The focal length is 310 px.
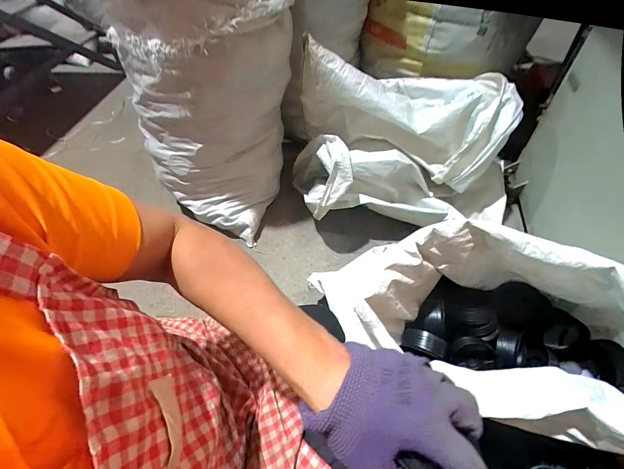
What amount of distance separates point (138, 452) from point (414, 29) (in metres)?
1.237

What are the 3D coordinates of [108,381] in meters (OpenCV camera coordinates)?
(-0.117, 0.084, 0.179)

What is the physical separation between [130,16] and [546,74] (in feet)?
4.609

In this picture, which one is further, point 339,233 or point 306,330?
point 339,233

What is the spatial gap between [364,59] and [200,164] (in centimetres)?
70.7

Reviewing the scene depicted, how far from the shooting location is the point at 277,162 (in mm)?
1088

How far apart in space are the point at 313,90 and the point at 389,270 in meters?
0.700

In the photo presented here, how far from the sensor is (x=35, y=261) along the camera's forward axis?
0.175m

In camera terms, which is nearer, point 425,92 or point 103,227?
point 103,227

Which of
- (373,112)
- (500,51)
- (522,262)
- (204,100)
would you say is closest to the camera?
(522,262)

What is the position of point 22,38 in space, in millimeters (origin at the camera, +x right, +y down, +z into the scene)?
(-1356, -916, 1460)

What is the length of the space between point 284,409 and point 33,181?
0.340 metres

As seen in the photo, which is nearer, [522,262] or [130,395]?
[130,395]

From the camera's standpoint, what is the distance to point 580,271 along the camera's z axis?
38.8cm

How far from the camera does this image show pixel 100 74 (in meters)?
1.546

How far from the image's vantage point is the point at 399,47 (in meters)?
1.107

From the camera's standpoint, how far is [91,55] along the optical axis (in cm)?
151.2

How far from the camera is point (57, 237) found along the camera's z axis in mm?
202

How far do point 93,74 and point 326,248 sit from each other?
1.525 metres

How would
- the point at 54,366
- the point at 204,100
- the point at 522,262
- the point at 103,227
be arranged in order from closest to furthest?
the point at 54,366, the point at 103,227, the point at 522,262, the point at 204,100

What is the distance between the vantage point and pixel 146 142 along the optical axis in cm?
92.5

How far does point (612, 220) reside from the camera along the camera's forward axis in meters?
0.871

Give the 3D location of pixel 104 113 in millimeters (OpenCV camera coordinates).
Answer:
(-954, -554, 1433)
